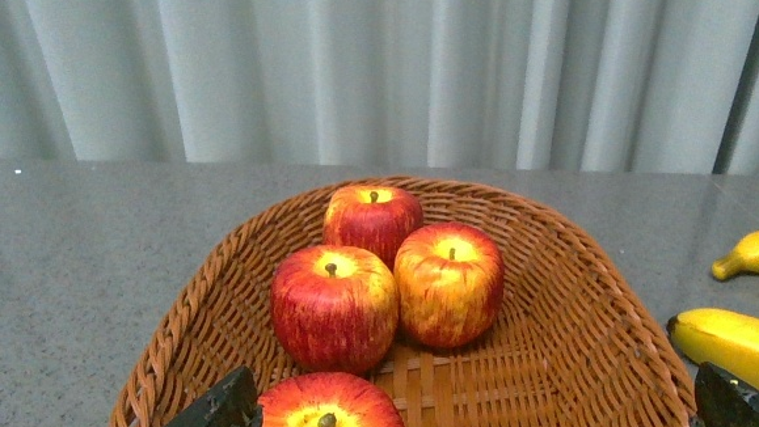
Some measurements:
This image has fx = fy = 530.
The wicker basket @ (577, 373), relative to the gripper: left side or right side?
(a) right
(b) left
(a)
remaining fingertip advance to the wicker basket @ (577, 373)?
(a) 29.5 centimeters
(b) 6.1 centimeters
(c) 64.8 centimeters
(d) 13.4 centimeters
(d)
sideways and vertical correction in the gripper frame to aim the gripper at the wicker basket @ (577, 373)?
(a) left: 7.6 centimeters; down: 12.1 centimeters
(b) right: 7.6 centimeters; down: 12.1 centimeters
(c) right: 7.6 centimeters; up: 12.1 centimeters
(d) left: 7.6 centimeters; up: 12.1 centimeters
(b)
